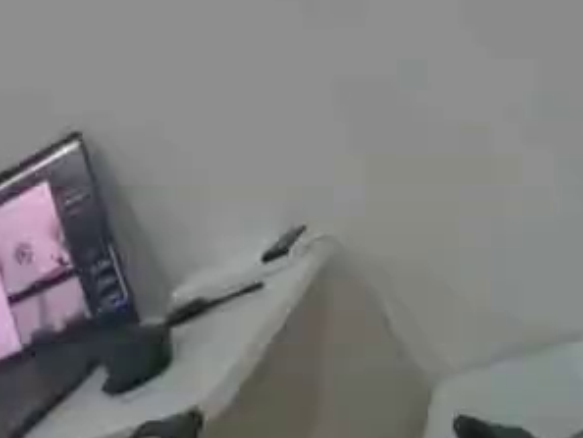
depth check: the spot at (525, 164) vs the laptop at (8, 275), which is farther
The laptop at (8, 275).
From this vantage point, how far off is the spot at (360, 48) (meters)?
0.719m.
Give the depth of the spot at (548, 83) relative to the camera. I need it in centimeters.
66.3cm.
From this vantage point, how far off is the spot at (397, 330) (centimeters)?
77.7cm.
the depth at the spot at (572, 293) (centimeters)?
70.0cm.
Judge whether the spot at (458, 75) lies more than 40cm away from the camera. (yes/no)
Yes.
